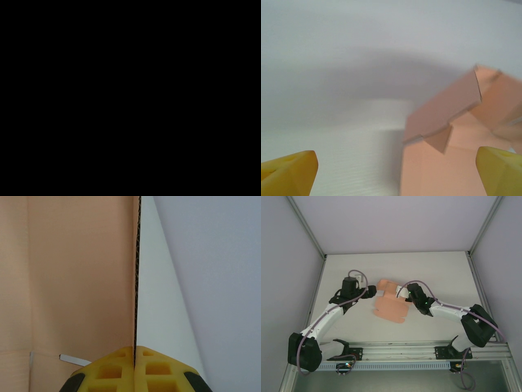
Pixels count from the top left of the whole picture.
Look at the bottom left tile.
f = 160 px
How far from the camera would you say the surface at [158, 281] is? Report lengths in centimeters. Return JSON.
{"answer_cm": 39.4}
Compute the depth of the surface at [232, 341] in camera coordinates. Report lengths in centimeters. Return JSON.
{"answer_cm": 41.6}
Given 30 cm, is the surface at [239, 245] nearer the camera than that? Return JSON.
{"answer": false}
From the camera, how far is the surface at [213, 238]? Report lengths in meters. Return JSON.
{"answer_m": 0.385}
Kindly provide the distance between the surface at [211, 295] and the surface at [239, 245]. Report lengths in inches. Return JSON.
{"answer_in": 5.3}
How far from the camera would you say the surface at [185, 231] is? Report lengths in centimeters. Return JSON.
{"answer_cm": 41.8}
